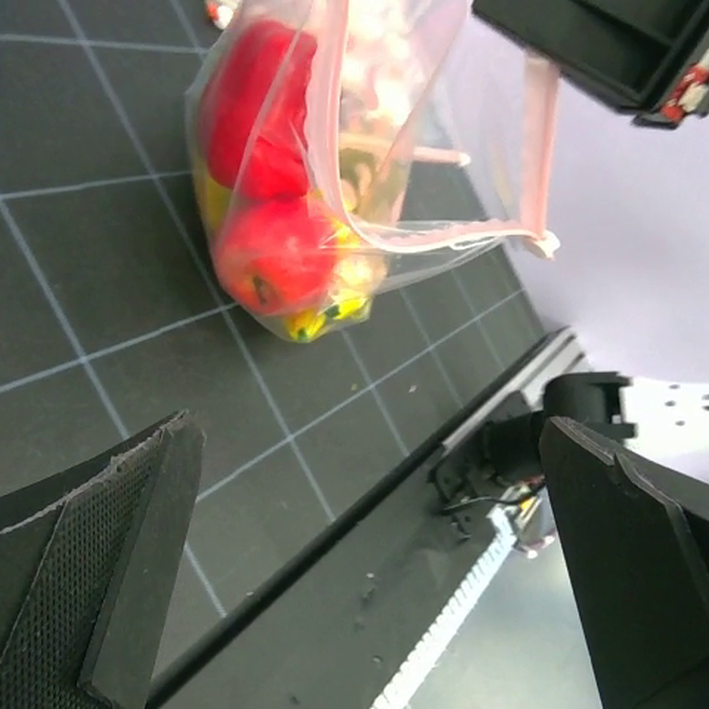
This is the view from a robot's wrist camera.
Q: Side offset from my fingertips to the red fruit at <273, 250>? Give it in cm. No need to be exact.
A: Left 6 centimeters
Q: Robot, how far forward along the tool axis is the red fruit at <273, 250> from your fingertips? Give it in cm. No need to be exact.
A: 18 centimeters
